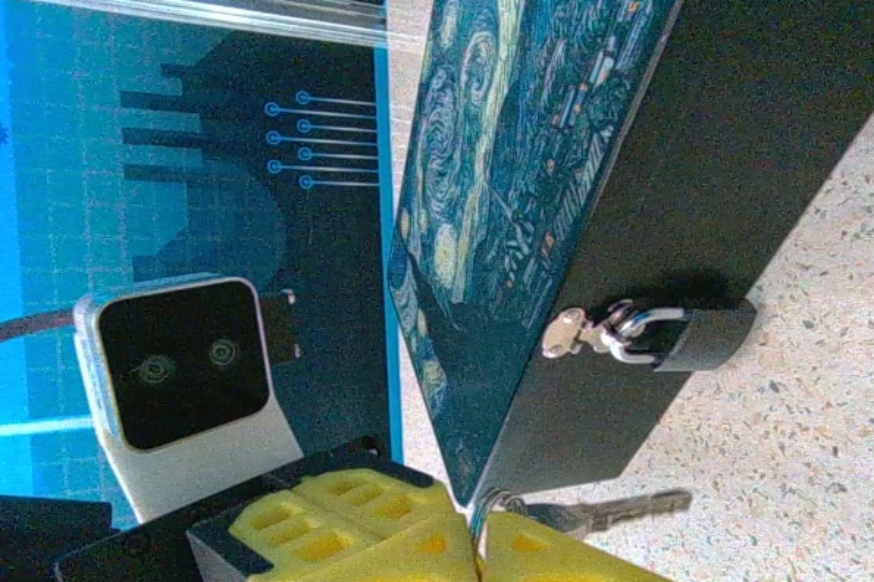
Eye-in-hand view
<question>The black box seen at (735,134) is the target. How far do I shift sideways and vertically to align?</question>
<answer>Right: 7 cm; up: 5 cm.</answer>
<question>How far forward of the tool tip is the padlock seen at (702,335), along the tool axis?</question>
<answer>~11 cm.</answer>
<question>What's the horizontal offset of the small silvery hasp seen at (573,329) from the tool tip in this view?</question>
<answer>Right: 3 cm.</answer>
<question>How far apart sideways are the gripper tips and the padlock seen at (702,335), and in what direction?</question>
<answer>Right: 8 cm.</answer>
